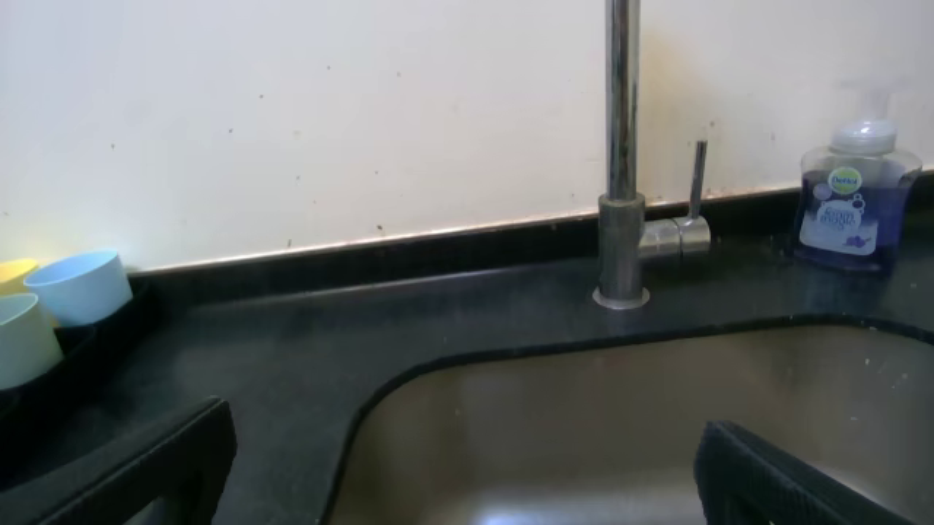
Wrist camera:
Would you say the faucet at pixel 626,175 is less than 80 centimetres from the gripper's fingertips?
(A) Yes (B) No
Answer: A
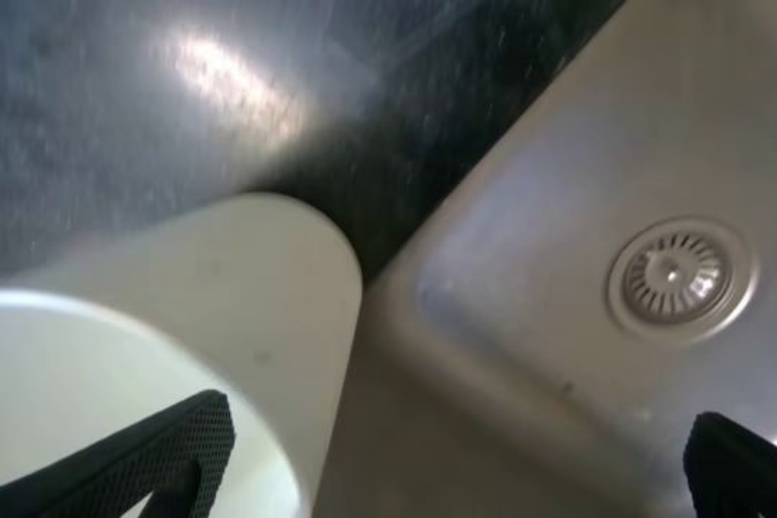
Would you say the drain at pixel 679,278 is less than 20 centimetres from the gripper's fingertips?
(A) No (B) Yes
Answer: B
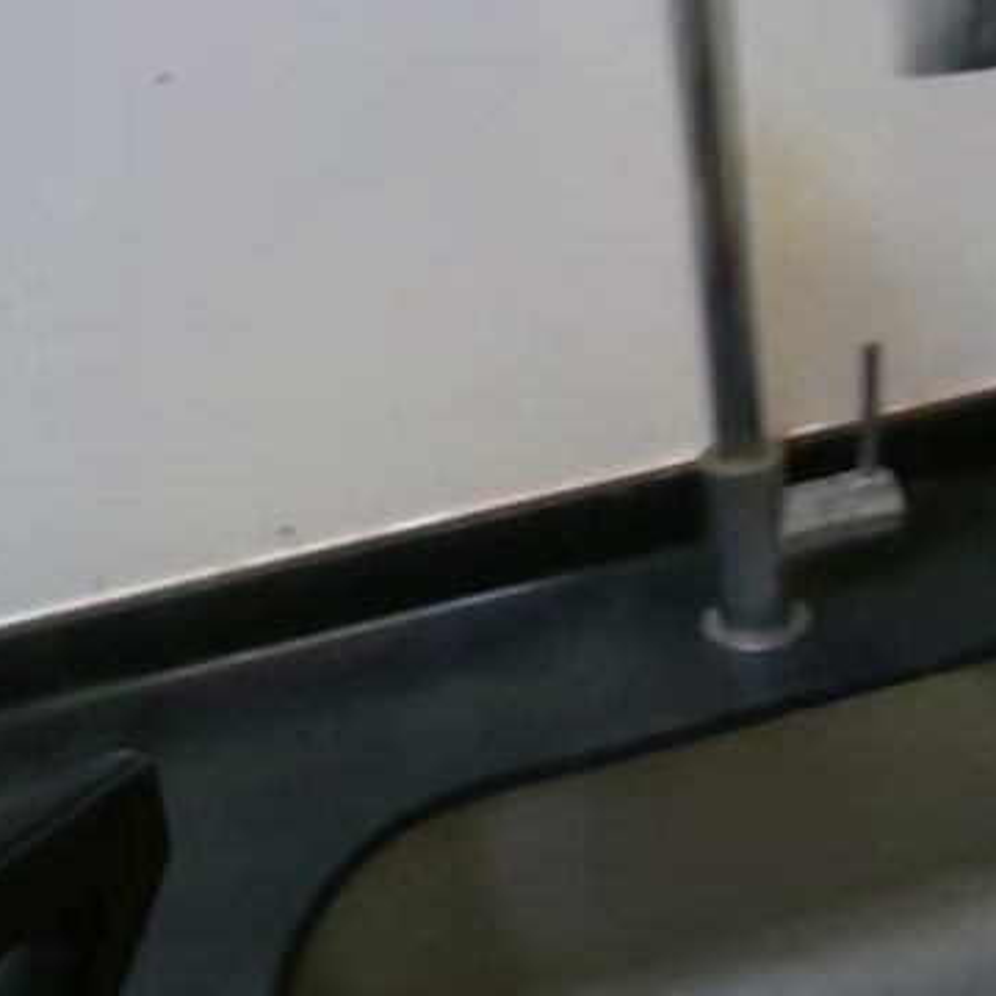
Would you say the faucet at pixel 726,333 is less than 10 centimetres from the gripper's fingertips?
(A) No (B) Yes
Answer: A
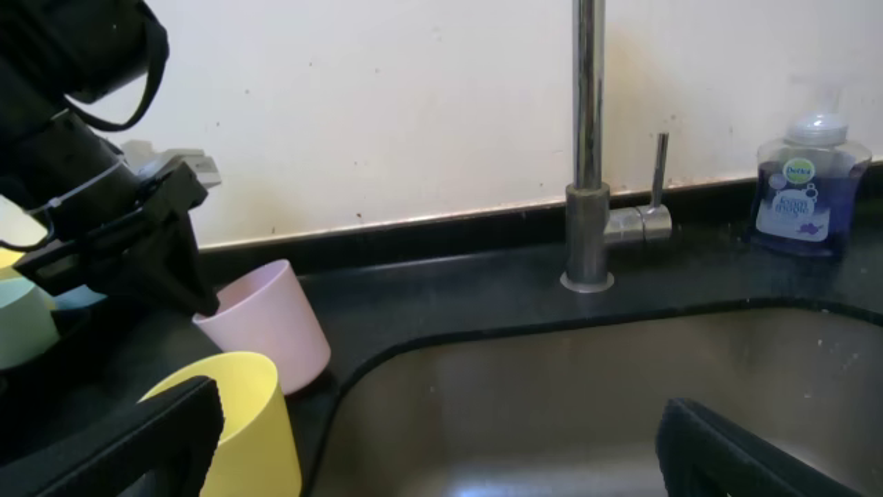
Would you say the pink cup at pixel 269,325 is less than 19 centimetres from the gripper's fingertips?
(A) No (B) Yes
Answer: A
